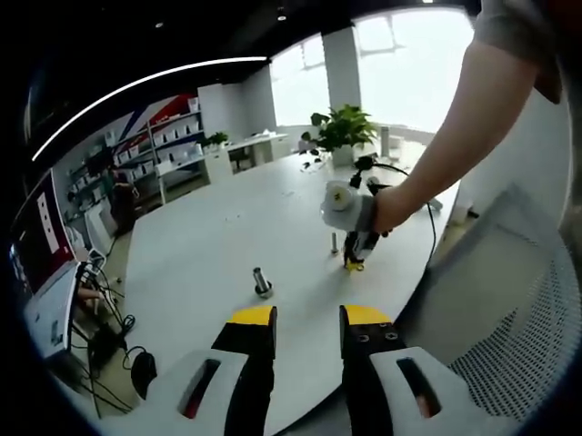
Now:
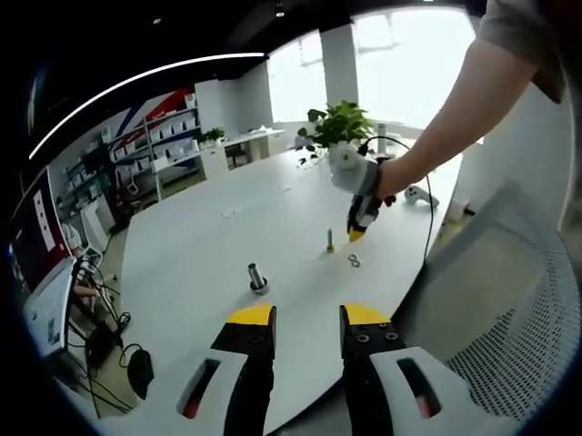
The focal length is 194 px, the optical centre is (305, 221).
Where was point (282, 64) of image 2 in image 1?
[285, 68]
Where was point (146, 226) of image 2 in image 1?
[151, 230]
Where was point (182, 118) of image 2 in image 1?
[185, 122]
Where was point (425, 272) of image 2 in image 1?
[428, 276]
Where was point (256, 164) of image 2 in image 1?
[260, 168]
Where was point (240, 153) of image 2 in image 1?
[244, 156]
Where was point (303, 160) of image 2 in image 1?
[307, 164]
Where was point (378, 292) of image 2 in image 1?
[382, 295]
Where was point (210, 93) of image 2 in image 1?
[213, 97]
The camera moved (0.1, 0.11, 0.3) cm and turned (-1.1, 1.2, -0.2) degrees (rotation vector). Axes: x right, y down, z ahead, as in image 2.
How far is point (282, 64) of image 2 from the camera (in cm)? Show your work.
Same point in image 1: (285, 68)
Lens distortion: too large to triangulate
Depth ≈ 331.8 cm
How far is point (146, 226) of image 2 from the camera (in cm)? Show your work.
Same point in image 1: (151, 230)
Lens distortion: too large to triangulate
Depth ≈ 65.9 cm
